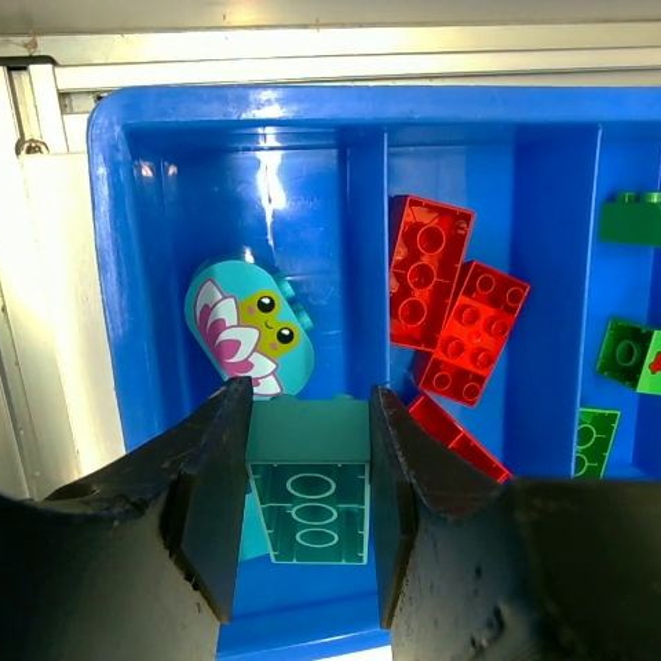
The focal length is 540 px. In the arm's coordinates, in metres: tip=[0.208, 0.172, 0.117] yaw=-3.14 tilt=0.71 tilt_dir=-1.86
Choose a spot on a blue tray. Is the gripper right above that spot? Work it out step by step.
Blue tray: pixel (284, 175)
Where the gripper would land: (310, 395)
Error right in the image ~ 0.009 m, after correcting for the viewing angle (in raw pixels, the point is left of the landing spot)
Error up in the image ~ 0.066 m
Image right, in the arm's axes = (cos(yaw), sin(yaw)) = (cos(-3.14), sin(-3.14)) = (-1.000, -0.002)
Image up, in the arm's axes = (-sin(yaw), cos(yaw)) = (0.002, -1.000)
Move = error right * image right + error up * image up = 0.009 * (-1.000, -0.002) + 0.066 * (0.002, -1.000) = (-0.009, -0.066) m
New position = tip + move = (0.208, 0.172) + (-0.009, -0.066) = (0.199, 0.106) m
Distance to move = sqrt((-0.009)**2 + (-0.066)**2) = 0.067 m
Lined up (within 0.02 m)? 0.067 >= 0.02, so no
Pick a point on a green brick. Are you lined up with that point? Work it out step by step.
Green brick: pixel (639, 357)
Where the gripper would land: (310, 395)
Error right in the image ~ 0.178 m
Error up in the image ~ -0.016 m, after correcting for the viewing angle (in raw pixels, the point is above the landing spot)
Image right, in the arm's axes = (cos(yaw), sin(yaw)) = (cos(-3.14), sin(-3.14)) = (-1.000, -0.002)
Image up, in the arm's axes = (-sin(yaw), cos(yaw)) = (0.002, -1.000)
Move = error right * image right + error up * image up = 0.178 * (-1.000, -0.002) + (-0.016) * (0.002, -1.000) = (-0.178, 0.016) m
New position = tip + move = (0.208, 0.172) + (-0.178, 0.016) = (0.030, 0.188) m
Distance to move = sqrt((-0.178)**2 + 0.016**2) = 0.179 m
Lined up (within 0.02 m)? 0.179 >= 0.02, so no
